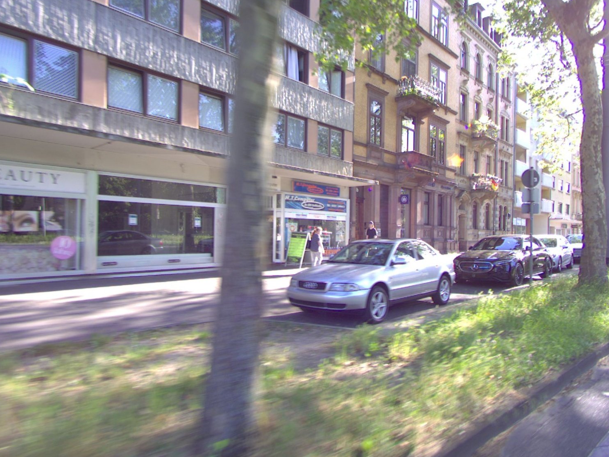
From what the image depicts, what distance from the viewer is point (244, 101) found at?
2.18 meters

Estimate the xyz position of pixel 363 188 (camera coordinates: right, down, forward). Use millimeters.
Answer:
(3102, -2034, 21672)

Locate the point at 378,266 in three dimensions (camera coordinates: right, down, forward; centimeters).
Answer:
(131, 65, 724)

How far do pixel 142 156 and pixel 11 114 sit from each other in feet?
13.1

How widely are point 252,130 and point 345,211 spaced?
17.1 meters

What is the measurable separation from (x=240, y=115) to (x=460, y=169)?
29322mm

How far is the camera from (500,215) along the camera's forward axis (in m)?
34.0

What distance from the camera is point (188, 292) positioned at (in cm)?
951

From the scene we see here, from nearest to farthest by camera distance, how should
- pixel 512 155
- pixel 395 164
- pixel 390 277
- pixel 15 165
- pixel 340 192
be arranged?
pixel 390 277 < pixel 15 165 < pixel 340 192 < pixel 395 164 < pixel 512 155

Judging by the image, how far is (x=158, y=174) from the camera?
12558mm

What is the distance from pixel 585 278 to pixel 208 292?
929 cm

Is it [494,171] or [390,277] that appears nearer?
[390,277]

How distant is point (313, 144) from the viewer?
17.5 meters

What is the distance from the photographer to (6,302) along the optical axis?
7.79 m

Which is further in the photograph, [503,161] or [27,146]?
[503,161]

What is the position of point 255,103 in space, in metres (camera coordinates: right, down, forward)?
(-0.27, -0.66, 2.21)

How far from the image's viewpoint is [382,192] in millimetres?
22106

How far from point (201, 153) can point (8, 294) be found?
5.85 meters

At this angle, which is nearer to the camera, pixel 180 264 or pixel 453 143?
pixel 180 264

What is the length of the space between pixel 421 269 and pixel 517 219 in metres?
34.7

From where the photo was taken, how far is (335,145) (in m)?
19.9

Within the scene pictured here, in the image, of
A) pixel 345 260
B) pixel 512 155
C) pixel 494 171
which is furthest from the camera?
pixel 512 155

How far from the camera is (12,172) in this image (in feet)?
32.0
